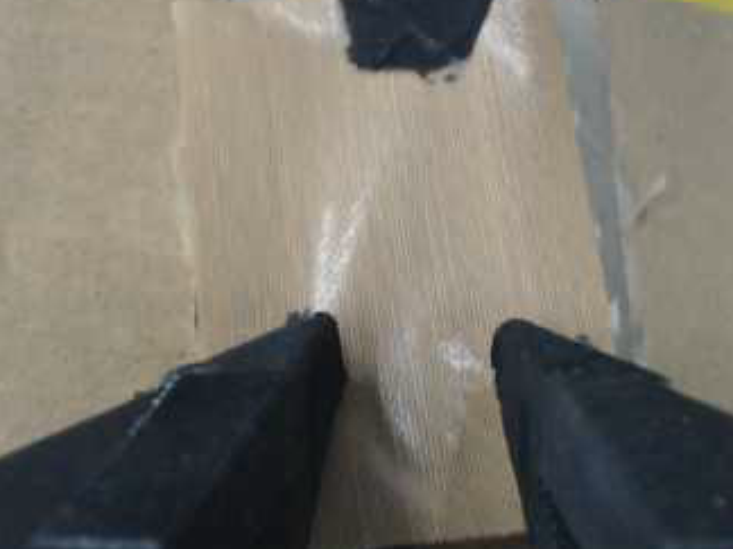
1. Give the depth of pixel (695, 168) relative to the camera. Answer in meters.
0.196 m.
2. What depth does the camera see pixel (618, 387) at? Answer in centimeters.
13.4 cm.
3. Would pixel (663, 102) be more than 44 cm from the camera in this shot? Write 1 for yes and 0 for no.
0
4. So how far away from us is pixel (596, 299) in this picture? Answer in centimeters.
18.0 cm.
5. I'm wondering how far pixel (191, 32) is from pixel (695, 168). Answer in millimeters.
69 mm.
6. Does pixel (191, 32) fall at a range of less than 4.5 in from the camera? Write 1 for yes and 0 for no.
0
